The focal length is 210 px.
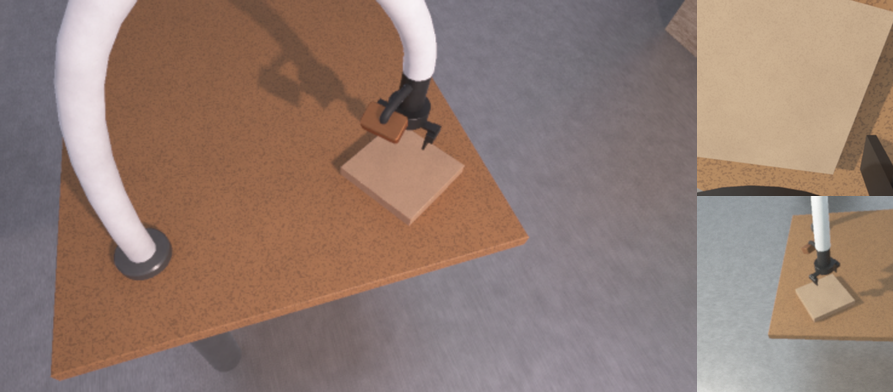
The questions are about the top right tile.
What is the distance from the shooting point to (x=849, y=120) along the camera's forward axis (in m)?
0.192

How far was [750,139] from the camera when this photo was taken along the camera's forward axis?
19.8 cm

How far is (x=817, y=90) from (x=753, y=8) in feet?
0.263

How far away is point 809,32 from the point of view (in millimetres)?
159

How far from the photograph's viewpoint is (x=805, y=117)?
189mm

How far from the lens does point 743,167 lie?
0.242 metres

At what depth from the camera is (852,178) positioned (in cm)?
25.5

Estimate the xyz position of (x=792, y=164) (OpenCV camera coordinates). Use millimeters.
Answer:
(-2, 70, 212)

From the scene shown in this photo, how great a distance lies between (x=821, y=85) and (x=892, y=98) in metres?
0.085

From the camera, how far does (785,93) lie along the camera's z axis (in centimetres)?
17.9

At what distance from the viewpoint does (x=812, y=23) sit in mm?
156

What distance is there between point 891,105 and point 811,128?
0.092m

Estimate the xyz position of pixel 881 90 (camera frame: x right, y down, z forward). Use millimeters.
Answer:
(88, -8, 206)

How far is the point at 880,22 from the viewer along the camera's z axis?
157 mm

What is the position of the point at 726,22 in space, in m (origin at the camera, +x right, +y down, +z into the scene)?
(-0.050, -0.055, 0.154)
